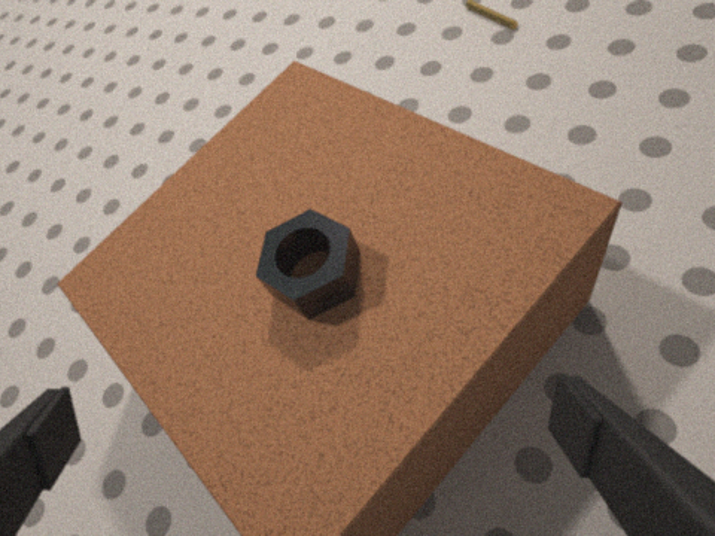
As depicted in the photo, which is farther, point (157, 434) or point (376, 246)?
point (157, 434)

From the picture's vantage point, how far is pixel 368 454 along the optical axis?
0.152 metres

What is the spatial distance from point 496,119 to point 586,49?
7.0 centimetres

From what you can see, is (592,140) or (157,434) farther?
(592,140)

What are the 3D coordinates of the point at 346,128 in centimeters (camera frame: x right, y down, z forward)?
(-0.5, -6.2, 22.2)

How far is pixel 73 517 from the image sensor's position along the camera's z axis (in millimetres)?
243

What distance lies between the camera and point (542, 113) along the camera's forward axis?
297 millimetres

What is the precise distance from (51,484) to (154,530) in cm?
17.2

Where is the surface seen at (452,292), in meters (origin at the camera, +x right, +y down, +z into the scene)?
(0.031, 0.008, 0.172)

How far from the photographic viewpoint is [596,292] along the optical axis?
240 mm

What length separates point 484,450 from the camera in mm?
217

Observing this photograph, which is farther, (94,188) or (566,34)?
(94,188)

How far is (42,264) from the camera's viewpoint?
0.339m

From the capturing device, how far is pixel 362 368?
0.545 feet

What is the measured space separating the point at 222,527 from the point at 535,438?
143 mm

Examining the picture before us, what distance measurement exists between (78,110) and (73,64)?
78 millimetres

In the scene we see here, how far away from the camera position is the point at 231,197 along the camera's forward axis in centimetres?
21.9
